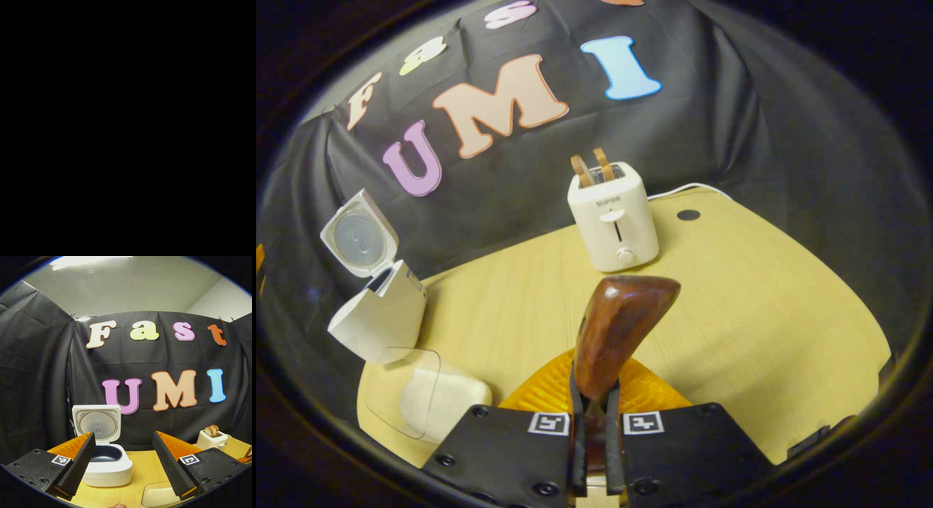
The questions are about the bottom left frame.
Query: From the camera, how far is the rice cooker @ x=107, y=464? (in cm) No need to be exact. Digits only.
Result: 29
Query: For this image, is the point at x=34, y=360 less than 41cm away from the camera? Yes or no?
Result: No.
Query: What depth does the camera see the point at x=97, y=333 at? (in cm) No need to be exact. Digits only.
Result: 96
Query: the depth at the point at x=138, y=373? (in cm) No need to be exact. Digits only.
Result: 84
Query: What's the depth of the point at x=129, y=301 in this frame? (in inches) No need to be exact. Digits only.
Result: 57
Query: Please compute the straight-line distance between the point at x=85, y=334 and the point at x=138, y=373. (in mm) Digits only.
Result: 697
